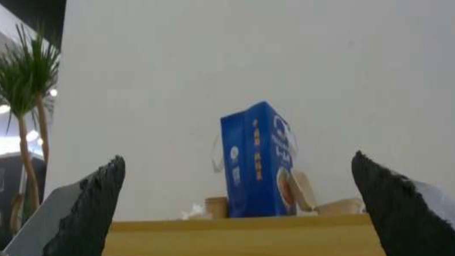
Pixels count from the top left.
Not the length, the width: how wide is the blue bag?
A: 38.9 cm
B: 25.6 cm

B

